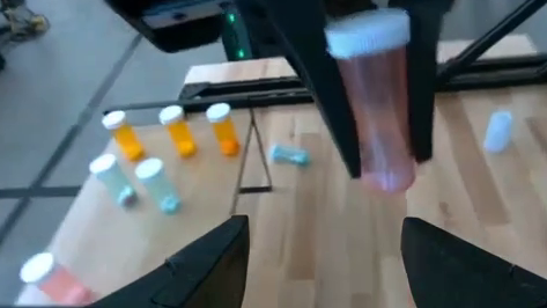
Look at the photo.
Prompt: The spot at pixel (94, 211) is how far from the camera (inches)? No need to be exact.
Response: Estimated at 17 inches.

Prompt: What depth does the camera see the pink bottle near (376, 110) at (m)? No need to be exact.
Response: Estimated at 0.11 meters.

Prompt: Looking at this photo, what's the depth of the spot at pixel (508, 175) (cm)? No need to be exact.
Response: Its depth is about 53 centimeters.

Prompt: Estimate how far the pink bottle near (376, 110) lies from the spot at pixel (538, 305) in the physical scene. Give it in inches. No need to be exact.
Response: Best guess: 3 inches.

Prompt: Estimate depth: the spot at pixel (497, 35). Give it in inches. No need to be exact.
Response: The camera is 24 inches from the spot at pixel (497, 35).

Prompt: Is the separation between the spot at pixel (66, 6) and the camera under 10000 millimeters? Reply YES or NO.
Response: YES.

